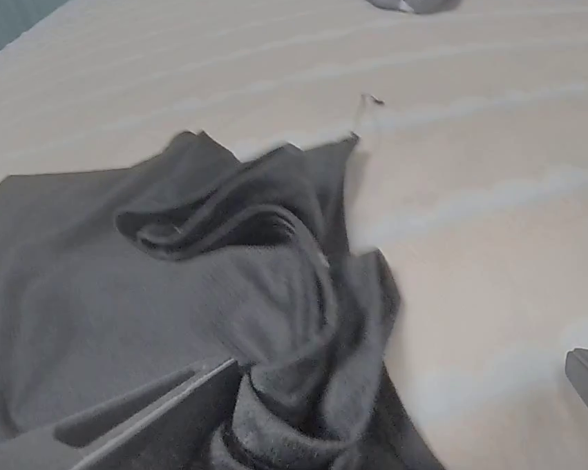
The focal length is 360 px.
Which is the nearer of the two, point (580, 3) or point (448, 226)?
point (448, 226)

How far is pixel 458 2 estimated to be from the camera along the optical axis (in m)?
0.298

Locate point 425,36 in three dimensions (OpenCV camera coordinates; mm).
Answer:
(104, -166, 256)

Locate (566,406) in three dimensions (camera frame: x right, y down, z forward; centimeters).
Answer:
(8.2, 5.9, 8.8)

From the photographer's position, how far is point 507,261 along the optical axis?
0.125m

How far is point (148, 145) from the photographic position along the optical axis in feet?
0.801

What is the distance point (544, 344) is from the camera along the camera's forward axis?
0.102m

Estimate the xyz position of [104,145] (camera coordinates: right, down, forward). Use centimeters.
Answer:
(-14.7, -6.3, 26.4)

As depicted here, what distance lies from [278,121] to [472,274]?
150 millimetres

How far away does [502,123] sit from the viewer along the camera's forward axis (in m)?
0.171

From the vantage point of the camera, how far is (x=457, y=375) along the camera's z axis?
10.8 centimetres

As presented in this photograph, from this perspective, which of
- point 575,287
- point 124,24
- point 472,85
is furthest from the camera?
point 124,24

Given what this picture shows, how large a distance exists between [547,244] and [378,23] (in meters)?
0.266

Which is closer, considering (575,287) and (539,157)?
(575,287)

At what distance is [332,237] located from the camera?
14.2 cm

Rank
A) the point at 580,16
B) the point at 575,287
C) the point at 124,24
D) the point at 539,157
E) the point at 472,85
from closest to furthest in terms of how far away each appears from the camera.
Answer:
the point at 575,287 → the point at 539,157 → the point at 472,85 → the point at 580,16 → the point at 124,24

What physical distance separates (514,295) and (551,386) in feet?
0.119

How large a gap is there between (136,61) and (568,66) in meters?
0.424

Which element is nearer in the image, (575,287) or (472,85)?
(575,287)

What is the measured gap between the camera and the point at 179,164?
184 millimetres

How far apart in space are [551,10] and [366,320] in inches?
14.45

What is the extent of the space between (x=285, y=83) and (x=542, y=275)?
21.3cm

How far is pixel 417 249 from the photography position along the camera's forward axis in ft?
0.463
